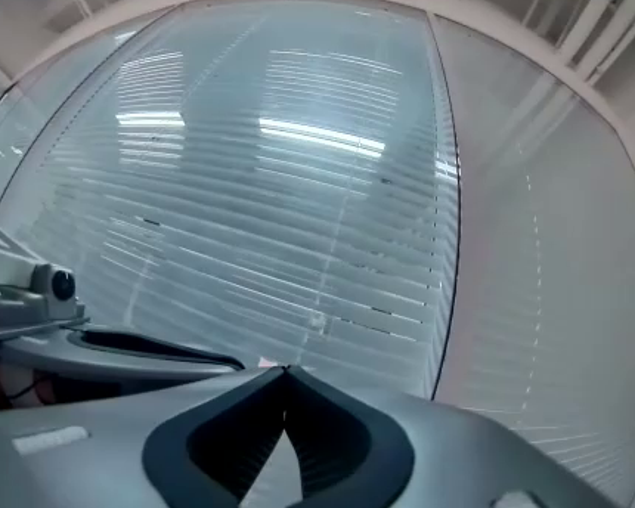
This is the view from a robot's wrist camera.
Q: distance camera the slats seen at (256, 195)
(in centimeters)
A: 31.4 centimeters
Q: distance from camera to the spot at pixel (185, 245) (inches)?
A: 11.1 inches
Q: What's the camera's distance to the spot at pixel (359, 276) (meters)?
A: 0.286 meters
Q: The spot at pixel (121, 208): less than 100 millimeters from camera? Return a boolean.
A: False
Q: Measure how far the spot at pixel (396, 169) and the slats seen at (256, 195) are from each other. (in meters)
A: 0.225 meters
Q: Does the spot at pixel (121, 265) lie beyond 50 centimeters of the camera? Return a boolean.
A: False
